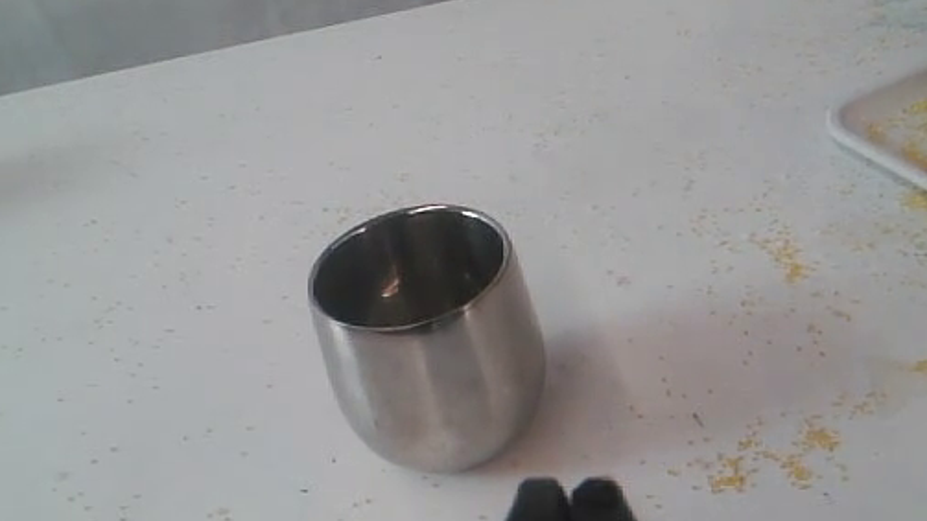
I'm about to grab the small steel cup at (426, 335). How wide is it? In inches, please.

Approximately 2.7 in

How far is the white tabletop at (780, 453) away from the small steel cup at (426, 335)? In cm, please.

Approximately 12.7 cm

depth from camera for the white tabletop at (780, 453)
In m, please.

Approximately 0.307 m

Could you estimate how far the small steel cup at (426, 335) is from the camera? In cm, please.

Approximately 26.9 cm

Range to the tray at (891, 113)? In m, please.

Approximately 0.466 m

